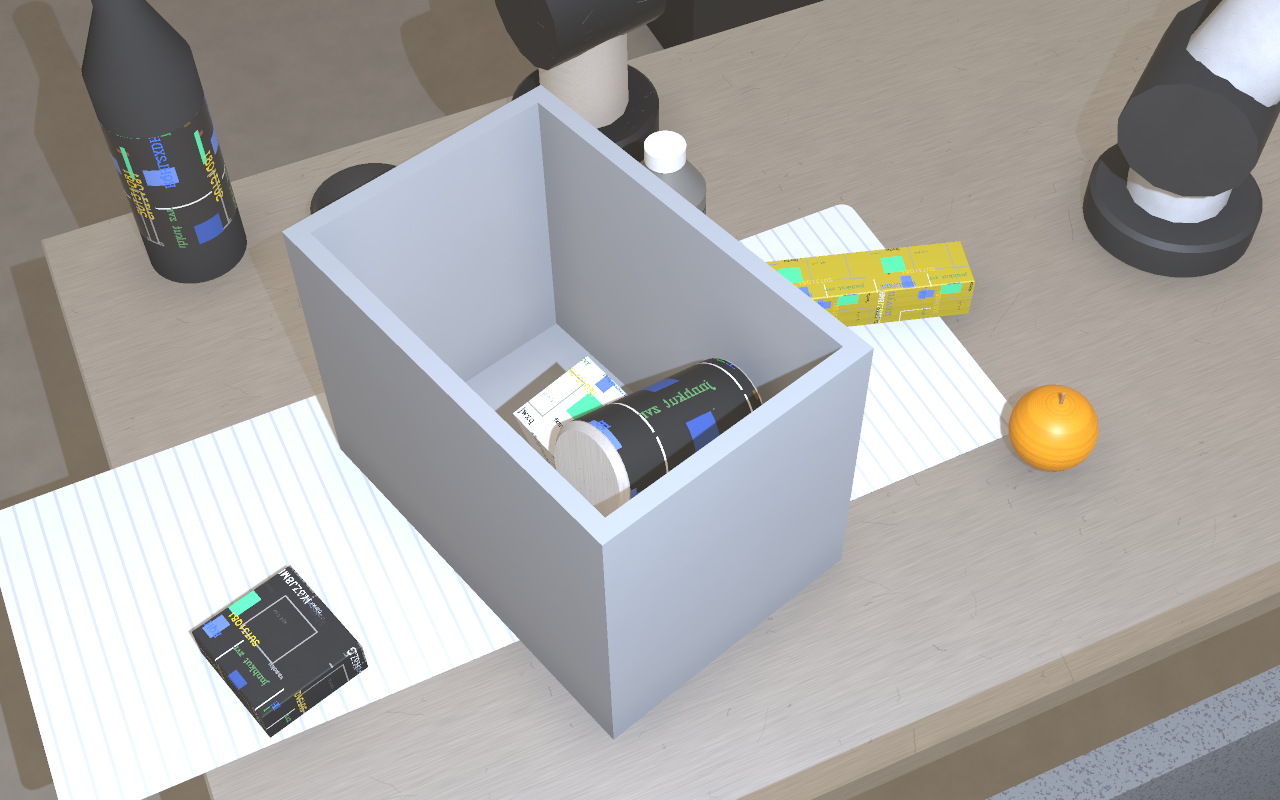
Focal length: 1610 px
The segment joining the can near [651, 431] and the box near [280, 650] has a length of 28.1 cm.
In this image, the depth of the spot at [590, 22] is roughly 119.1 cm.
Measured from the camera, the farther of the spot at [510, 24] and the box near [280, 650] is the spot at [510, 24].
